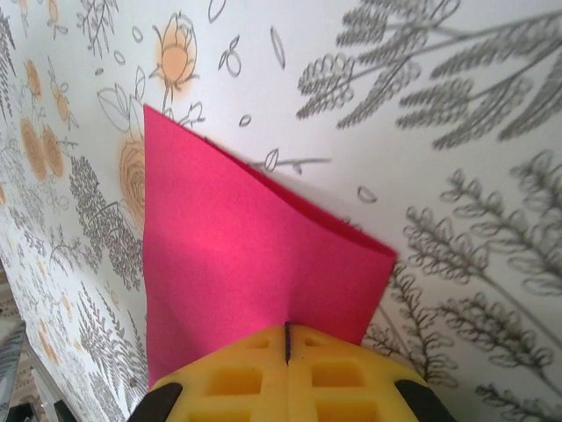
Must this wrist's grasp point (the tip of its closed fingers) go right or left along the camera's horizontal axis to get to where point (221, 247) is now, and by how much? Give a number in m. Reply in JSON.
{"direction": "left", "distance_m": 0.019}

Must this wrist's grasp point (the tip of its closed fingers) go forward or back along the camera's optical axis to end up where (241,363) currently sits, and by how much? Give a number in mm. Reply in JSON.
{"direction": "back", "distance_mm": 23}

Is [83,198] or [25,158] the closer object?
[83,198]

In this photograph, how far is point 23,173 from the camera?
0.260m

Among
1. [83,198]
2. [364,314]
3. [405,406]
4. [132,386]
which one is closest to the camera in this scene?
[405,406]

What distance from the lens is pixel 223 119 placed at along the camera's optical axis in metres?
0.089

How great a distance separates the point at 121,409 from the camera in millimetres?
252

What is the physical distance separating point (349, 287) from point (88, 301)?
0.219m

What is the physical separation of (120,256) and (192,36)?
0.117 metres

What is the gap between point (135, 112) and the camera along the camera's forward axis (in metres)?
0.119

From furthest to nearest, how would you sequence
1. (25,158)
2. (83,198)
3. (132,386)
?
(25,158), (132,386), (83,198)

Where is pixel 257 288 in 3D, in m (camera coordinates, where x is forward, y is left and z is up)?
(0.095, 0.007, -0.022)

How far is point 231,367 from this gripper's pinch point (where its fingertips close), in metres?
0.027

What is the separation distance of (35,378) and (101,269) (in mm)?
613

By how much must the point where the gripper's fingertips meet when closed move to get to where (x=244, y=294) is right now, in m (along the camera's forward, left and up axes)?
(0.008, 0.013, 0.011)

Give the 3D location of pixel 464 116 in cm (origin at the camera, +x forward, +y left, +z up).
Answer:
(5.2, -2.8, 1.4)

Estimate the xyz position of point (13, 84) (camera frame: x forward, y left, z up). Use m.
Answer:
(0.211, 0.168, 0.078)

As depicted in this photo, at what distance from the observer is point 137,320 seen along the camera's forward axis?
6.89 inches

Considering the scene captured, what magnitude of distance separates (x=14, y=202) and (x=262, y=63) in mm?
345

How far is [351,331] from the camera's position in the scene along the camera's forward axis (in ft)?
0.258

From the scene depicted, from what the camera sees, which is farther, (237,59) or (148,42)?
(148,42)

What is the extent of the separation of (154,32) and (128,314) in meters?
0.143

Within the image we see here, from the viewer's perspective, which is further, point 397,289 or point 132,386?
point 132,386

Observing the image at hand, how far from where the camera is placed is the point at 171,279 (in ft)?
0.426

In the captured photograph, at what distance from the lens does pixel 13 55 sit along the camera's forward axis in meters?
0.196

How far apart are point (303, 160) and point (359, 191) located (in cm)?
1.5

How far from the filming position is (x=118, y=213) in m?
0.153
